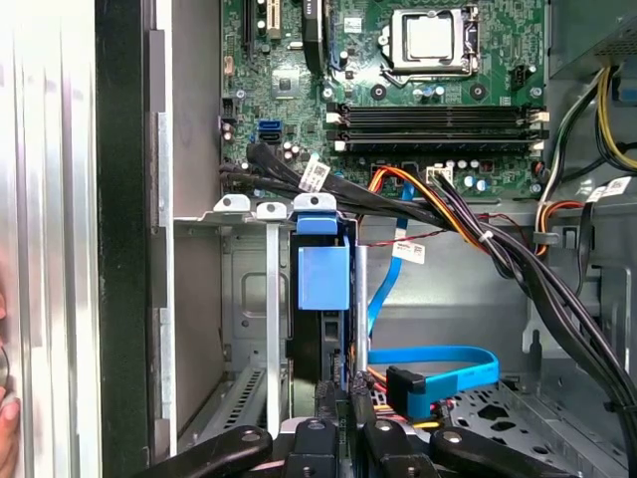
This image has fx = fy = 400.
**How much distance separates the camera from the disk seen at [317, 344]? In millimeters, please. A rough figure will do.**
about 168 mm

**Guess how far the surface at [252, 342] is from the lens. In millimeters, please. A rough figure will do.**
about 319 mm

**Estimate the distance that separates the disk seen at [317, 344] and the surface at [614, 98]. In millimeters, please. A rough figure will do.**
about 309 mm

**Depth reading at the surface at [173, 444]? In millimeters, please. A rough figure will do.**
about 157 mm

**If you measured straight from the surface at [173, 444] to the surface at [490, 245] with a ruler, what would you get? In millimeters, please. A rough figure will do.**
about 200 mm

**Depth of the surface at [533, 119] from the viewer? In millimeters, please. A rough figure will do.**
about 280 mm

